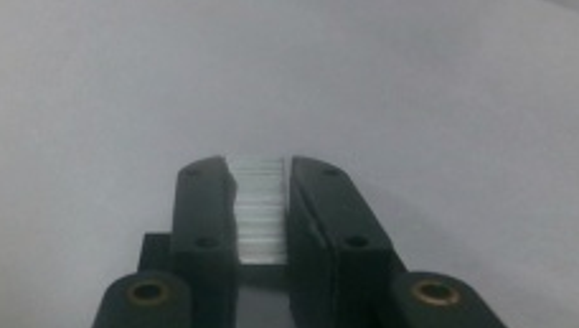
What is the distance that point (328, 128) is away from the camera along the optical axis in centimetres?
13.1

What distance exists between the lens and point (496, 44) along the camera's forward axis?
0.147 m

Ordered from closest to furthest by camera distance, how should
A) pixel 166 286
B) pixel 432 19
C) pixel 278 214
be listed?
1. pixel 166 286
2. pixel 278 214
3. pixel 432 19

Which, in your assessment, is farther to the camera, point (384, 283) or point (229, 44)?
point (229, 44)

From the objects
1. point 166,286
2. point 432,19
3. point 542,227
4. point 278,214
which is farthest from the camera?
point 432,19

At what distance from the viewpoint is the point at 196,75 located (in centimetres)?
13.6

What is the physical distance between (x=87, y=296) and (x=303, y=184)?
0.164ft

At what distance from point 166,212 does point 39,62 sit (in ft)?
0.182

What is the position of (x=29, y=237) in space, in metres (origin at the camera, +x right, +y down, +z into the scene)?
(-0.055, 0.016, 0.110)

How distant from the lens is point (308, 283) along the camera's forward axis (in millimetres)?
82

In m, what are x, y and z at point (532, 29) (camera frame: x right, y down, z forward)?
(0.061, -0.034, 0.151)

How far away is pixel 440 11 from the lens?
0.152 m

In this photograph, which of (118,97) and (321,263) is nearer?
(321,263)

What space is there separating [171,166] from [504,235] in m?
0.071

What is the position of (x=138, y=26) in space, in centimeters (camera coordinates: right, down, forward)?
(-4.0, -3.6, 14.3)

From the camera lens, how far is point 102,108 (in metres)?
0.129

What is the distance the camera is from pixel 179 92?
0.133 metres

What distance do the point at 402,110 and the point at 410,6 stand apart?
0.114 feet

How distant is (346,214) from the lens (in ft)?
0.269

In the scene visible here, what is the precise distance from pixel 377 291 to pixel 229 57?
83mm

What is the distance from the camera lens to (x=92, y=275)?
10.8cm

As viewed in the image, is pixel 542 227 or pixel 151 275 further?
pixel 542 227
